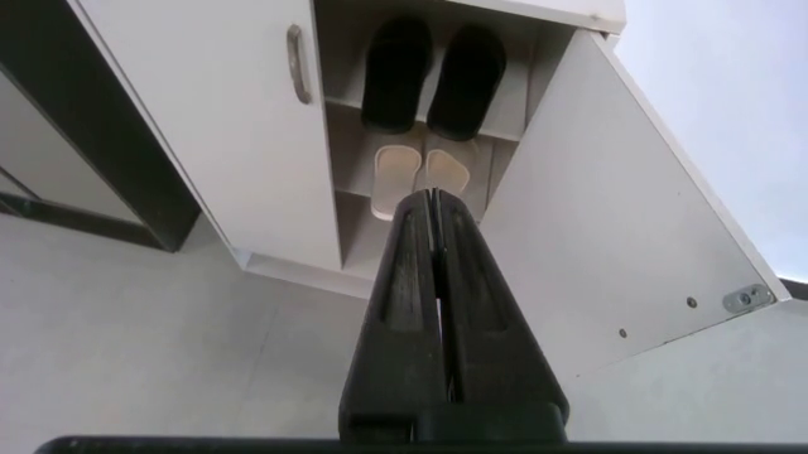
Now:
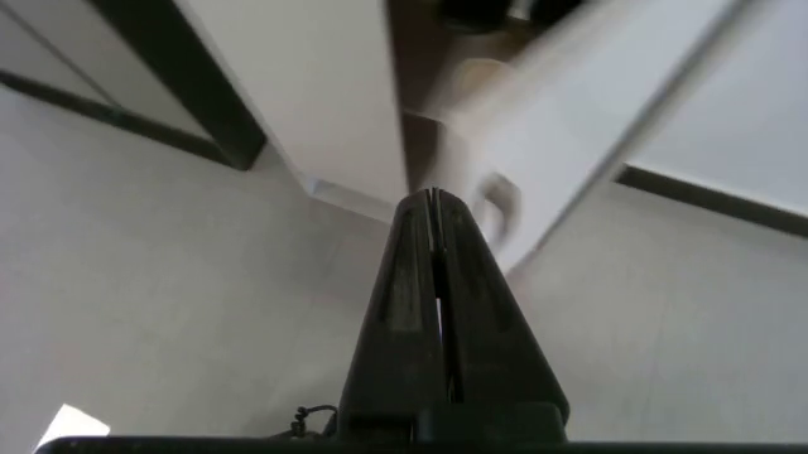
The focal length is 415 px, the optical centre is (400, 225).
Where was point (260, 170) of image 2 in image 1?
[190, 251]
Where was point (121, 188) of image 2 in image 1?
[33, 280]
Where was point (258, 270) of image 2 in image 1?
[194, 348]
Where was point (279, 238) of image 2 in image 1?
[215, 314]
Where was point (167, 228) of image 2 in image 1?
[89, 317]
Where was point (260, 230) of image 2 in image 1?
[194, 308]
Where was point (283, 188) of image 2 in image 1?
[216, 265]
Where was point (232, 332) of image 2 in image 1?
[169, 416]
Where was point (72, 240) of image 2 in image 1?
out of view
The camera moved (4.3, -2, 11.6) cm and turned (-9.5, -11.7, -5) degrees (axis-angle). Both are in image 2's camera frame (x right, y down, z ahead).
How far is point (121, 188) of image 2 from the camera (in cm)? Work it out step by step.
Match in image 1: (33, 280)
Lens distortion: small
Without the rotation = (33, 280) rotated by (9.5, 11.7, 5) degrees = (163, 184)
Shift in x = 163 − 121 = 42 px
Pixels from centre = 163 − 400 = -237 px
Depth = (focal length × move right − pixels from centre × move ahead) ÷ shift = (415 × 4.3 − (-237) × 11.6) ÷ 42 = (1784.5 − (-2749.2)) ÷ 42 = 4533.7 ÷ 42 = 107.9 cm
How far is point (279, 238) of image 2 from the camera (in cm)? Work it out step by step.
Match in image 1: (215, 314)
Lens distortion: small
Without the rotation = (215, 314) rotated by (9.5, 11.7, 5) degrees = (308, 229)
Shift in x = 308 − 279 = 29 px
Pixels from centre = 308 − 400 = -92 px
Depth = (focal length × move right − pixels from centre × move ahead) ÷ shift = (415 × 4.3 − (-92) × 11.6) ÷ 29 = (1784.5 − (-1067.2)) ÷ 29 = 2851.7 ÷ 29 = 98.3 cm
